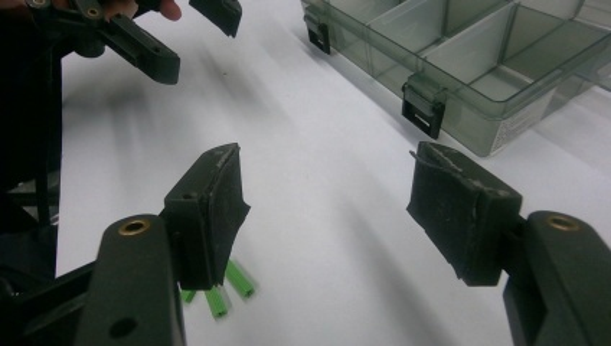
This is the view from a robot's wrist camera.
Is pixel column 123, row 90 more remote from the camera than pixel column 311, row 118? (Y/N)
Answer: Y.
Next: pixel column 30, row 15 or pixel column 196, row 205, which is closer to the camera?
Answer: Pixel column 196, row 205.
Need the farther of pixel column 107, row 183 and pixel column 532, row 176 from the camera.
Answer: Pixel column 107, row 183.
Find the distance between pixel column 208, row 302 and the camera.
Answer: About 0.155 m.
